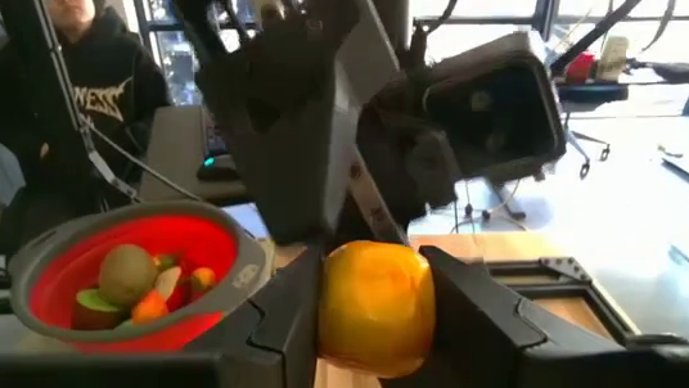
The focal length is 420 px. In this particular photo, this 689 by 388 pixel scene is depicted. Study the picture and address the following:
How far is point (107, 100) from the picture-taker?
1.30m

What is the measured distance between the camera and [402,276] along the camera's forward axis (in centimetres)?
8.7

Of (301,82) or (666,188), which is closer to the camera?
(301,82)

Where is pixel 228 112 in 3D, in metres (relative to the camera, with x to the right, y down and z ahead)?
(-0.033, -0.023, 0.118)

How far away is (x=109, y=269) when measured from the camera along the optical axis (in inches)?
15.64

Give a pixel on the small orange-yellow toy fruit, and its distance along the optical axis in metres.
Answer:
(377, 306), 0.084 metres

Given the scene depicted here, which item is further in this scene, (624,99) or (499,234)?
(624,99)

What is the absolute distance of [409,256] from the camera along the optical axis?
0.09m

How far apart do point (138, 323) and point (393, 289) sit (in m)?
0.30

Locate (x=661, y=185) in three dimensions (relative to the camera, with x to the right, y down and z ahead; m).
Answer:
(2.121, -0.057, 2.809)

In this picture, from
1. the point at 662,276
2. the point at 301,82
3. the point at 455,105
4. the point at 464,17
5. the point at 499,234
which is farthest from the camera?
the point at 464,17

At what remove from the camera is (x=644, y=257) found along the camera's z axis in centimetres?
214.8

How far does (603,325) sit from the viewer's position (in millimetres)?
611

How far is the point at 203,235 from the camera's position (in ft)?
1.53

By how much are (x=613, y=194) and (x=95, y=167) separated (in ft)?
9.89

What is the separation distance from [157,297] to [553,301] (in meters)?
0.57

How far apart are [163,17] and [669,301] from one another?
377.5cm

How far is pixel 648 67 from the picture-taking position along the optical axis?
216.9 cm
